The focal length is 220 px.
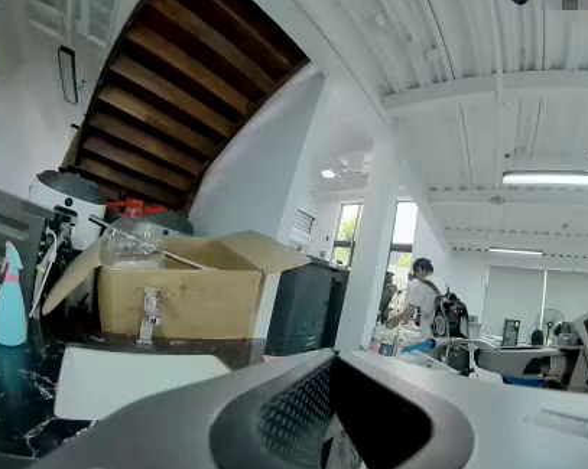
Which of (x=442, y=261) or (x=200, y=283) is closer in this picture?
(x=200, y=283)

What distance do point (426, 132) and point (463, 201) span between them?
52.56 inches

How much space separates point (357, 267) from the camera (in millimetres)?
1718

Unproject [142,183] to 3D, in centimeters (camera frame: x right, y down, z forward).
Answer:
(-162.4, -54.6, 214.6)

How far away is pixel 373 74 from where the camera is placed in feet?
4.999

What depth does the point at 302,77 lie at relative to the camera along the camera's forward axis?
1721mm

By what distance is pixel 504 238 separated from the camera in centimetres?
326.9

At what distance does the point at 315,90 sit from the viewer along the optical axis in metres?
1.484

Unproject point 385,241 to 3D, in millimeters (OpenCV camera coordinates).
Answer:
(747, 55, 1692)

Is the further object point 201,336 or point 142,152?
point 142,152

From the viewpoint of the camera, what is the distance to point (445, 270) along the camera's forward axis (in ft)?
16.441

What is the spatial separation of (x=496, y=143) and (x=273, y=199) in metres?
2.310

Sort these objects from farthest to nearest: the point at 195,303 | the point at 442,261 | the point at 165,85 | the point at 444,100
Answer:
the point at 442,261
the point at 165,85
the point at 444,100
the point at 195,303

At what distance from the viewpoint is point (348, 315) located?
1638 mm

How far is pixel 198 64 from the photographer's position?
1.419 m

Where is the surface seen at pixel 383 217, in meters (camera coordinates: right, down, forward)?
(0.733, -0.151, 1.695)

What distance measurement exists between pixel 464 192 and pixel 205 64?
338.5 centimetres

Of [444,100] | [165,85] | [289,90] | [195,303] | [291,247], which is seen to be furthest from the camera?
[289,90]

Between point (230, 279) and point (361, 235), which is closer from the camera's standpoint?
point (230, 279)

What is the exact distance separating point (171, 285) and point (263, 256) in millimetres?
439

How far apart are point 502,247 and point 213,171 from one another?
534.2 cm

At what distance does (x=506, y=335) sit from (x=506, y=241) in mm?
2731

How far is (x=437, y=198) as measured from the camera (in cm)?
283.4
